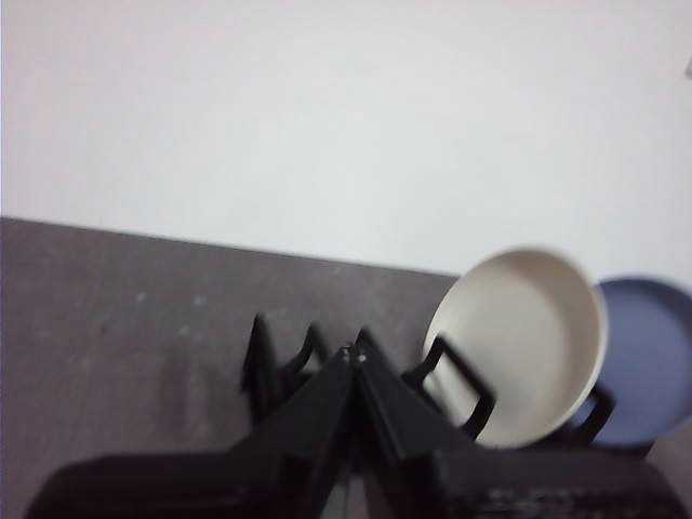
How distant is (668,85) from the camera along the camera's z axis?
2.822 feet

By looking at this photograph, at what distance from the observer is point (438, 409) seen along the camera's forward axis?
472 millimetres

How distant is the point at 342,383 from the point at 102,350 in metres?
0.430

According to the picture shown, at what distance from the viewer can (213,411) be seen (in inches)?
16.74

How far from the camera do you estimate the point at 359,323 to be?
0.649 meters

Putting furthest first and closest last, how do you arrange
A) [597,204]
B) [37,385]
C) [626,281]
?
[597,204] > [626,281] > [37,385]

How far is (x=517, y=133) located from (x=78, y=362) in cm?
71.9

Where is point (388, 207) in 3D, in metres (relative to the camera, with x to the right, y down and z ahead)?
(0.058, -0.090, 0.827)

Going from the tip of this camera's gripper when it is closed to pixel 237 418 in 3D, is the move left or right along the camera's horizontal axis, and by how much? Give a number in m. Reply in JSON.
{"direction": "left", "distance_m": 0.100}

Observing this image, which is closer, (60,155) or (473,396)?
(473,396)

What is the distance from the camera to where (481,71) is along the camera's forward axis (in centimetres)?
76.9

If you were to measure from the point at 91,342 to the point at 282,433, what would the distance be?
0.456m

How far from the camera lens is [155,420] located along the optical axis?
39.9 cm

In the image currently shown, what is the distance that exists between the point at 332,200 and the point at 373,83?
0.188 m

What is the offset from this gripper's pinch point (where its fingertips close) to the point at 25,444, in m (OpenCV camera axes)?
(-0.230, 0.103, 0.212)

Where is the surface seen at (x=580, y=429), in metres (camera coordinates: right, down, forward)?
(0.223, 0.168, 0.487)

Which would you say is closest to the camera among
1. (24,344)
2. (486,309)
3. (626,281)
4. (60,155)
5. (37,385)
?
(37,385)

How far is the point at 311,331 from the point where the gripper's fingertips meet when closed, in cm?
32.4

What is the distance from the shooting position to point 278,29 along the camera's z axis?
2.210 feet

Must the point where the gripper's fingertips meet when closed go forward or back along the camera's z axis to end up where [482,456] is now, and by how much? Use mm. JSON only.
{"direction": "back", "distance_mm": 75}

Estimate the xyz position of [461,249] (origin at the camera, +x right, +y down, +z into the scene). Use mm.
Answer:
(197, -20, 904)

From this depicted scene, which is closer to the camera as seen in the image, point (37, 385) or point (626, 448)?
point (37, 385)

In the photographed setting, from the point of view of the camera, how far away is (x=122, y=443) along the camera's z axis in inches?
14.49

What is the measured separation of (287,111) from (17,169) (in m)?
0.366

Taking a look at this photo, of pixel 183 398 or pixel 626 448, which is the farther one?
pixel 626 448

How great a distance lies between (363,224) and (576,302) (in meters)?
0.444

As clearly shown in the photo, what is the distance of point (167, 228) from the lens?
73.7 centimetres
